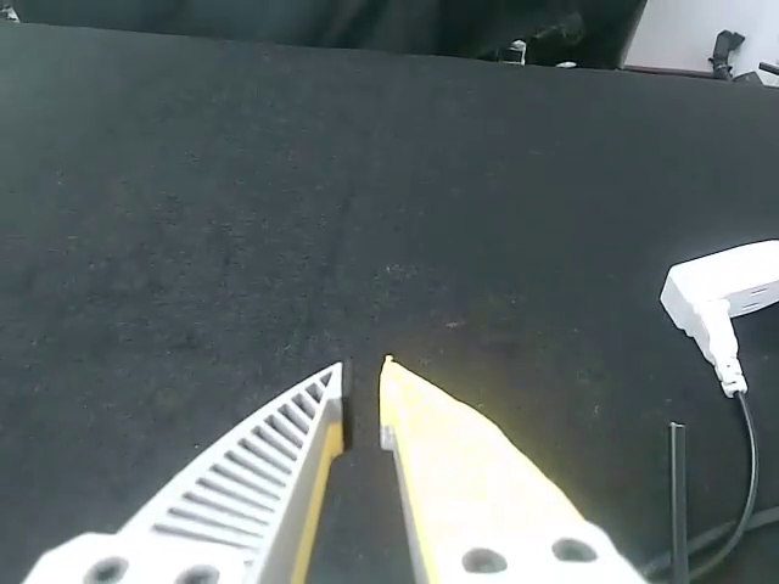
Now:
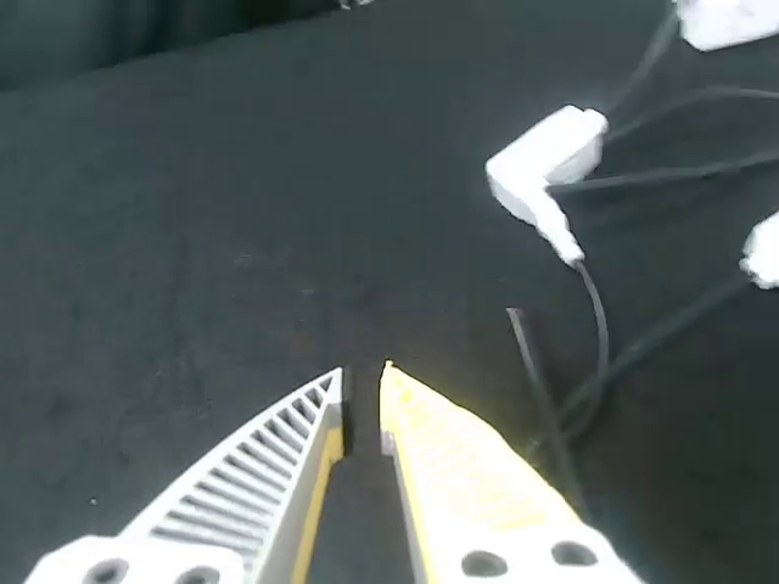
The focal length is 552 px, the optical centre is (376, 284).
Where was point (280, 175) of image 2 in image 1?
[450, 203]
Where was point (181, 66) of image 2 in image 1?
[379, 70]
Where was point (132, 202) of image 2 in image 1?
[302, 179]
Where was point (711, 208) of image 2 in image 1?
out of view
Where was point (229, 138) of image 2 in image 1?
[409, 151]
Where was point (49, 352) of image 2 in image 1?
[191, 289]
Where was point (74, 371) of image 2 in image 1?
[210, 316]
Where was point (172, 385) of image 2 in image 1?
[298, 364]
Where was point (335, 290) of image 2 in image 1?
[479, 332]
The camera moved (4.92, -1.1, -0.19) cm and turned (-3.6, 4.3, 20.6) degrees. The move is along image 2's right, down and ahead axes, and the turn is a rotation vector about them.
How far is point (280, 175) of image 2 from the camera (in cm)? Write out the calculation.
In image 1: (450, 203)
Lens distortion: small
With the camera's turn undone = (450, 203) rotated by (3.6, -4.3, -20.6) degrees = (370, 155)
Parallax in x = 370 − 280 = 90 px
Pixels from centre = 370 − 376 = -6 px
Depth = (focal length × move right − pixels from centre × move ahead) / parallax = (552 × 4.92 − (-6) × (-0.19)) / 90 = (2715.84 − 1.14) / 90 = 2714.7 / 90 = 30.2 cm
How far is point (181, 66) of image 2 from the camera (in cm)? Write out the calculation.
In image 1: (379, 70)
Lens distortion: small
With the camera's turn undone = (379, 70) rotated by (3.6, -4.3, -20.6) degrees = (253, 49)
Parallax in x = 253 − 181 = 72 px
Pixels from centre = 253 − 376 = -123 px
Depth = (focal length × move right − pixels from centre × move ahead) / parallax = (552 × 4.92 − (-123) × (-0.19)) / 72 = (2715.84 − 23.37) / 72 = 2692.47 / 72 = 37.4 cm
